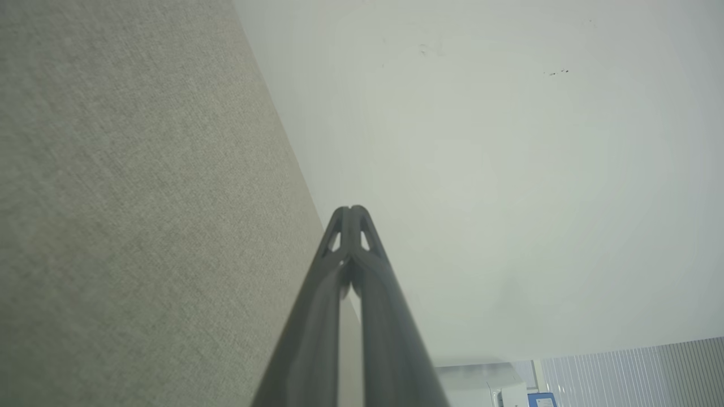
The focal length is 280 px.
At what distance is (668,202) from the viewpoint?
64.0 cm

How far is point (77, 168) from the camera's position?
13.0cm

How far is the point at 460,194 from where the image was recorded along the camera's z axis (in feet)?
2.265

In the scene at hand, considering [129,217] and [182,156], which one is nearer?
[129,217]

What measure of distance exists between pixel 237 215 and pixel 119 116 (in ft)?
0.378

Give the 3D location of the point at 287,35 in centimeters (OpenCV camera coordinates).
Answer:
(-13.9, -29.2, 51.6)

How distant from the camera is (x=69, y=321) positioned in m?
0.116

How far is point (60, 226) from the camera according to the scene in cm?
11.9

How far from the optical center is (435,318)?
0.981 m

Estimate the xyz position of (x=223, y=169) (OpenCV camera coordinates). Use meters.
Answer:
(-0.118, -0.019, 0.237)

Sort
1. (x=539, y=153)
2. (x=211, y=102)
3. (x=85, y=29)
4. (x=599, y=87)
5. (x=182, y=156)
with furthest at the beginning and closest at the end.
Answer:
1. (x=539, y=153)
2. (x=599, y=87)
3. (x=211, y=102)
4. (x=182, y=156)
5. (x=85, y=29)

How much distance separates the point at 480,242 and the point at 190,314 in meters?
0.747

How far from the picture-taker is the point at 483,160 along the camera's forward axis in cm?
63.8

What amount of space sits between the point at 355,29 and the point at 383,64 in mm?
80

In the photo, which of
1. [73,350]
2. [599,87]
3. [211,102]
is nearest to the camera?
[73,350]

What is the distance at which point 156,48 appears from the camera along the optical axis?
0.191 meters

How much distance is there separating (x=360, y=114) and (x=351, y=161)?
0.374 ft

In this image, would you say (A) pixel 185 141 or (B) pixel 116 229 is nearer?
(B) pixel 116 229

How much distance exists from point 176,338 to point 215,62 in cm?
23.2

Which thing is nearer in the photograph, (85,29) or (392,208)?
(85,29)

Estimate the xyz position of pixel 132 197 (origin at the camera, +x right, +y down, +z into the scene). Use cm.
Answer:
(-13.1, 0.3, 15.5)

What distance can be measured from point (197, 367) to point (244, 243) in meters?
0.099

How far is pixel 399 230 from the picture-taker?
764mm
